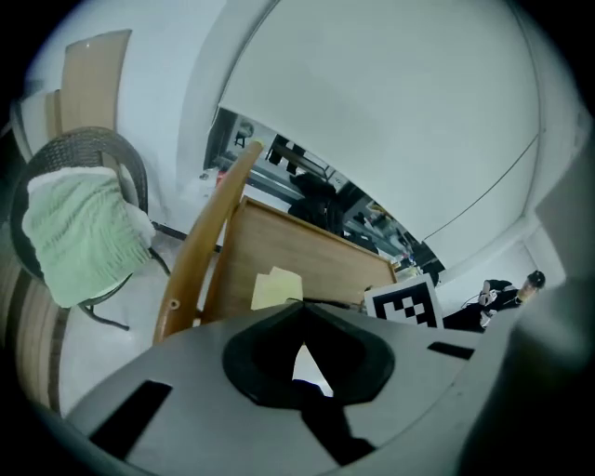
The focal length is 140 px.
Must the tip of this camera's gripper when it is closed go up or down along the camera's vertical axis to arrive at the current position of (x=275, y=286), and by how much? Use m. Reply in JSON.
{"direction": "down", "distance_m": 0.023}

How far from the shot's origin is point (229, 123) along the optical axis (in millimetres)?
585

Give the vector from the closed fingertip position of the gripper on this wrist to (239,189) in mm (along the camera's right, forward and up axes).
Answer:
(-95, 74, 120)

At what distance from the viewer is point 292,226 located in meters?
0.370

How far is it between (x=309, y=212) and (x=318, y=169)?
0.959 m

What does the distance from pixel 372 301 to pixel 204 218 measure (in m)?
0.174

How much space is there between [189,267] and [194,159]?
66.8 centimetres

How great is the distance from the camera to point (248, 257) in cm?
26.4

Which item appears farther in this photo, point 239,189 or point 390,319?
point 239,189

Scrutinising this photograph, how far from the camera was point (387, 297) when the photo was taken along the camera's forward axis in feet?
0.349

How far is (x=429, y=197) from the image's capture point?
0.717 meters

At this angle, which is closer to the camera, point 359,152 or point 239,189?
point 239,189

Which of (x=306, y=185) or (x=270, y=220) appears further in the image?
(x=306, y=185)

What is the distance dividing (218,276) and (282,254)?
0.144m

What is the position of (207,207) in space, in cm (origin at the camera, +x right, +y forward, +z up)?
(-9.5, 12.7, 2.9)

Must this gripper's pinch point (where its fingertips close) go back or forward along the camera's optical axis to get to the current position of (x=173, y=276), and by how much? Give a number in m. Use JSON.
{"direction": "back", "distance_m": 0.027}

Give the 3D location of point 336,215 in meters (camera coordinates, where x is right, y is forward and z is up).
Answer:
(0.216, 0.843, 0.130)

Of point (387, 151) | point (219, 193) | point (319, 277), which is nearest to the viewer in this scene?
point (219, 193)

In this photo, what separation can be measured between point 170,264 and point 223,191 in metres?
0.860

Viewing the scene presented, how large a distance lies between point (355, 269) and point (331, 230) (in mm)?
456

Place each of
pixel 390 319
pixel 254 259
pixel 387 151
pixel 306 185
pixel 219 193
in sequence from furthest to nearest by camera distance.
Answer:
pixel 306 185 > pixel 387 151 > pixel 254 259 > pixel 219 193 > pixel 390 319

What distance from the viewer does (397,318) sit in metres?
0.096

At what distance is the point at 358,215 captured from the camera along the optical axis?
49.86 inches

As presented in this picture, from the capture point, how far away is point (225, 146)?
28.78 inches

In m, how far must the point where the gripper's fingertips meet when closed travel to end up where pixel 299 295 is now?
0.105

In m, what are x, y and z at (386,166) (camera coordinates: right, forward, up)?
(0.428, 0.599, 0.349)

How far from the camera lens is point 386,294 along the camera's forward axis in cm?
10.8
